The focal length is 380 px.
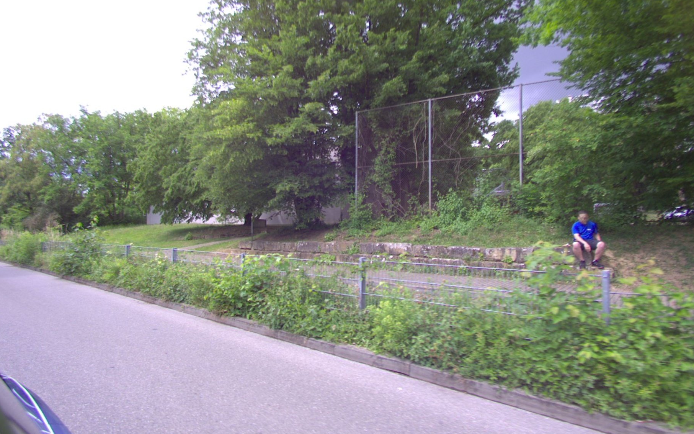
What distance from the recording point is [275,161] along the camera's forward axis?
19.4m

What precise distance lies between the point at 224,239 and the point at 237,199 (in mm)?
13789

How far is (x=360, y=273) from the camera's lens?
1110 centimetres

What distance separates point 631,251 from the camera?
879 cm

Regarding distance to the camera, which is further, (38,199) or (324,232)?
(38,199)

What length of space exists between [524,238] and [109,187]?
46493mm

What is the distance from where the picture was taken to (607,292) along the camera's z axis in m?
7.58

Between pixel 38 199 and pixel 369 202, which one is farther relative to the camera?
pixel 38 199

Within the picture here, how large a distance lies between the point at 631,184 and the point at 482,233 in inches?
156

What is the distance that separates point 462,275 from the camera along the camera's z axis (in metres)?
9.95

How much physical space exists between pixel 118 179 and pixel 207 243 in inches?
1119

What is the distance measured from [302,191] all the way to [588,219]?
9629mm

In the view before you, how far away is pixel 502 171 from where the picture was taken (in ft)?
202

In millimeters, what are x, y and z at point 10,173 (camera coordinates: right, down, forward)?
(-39478, -4980, 44028)

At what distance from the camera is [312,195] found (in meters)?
14.3

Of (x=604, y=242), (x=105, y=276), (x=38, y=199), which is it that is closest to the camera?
(x=604, y=242)

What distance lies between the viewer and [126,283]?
840 centimetres

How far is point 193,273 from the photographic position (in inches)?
269

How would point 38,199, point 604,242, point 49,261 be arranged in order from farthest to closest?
point 38,199 → point 49,261 → point 604,242

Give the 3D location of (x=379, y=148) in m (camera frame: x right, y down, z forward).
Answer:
(1.41, -2.89, 16.54)

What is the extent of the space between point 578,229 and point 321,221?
28.3 feet

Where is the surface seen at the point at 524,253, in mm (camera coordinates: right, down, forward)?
(4268, 863, 9283)

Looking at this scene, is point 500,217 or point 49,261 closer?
point 500,217
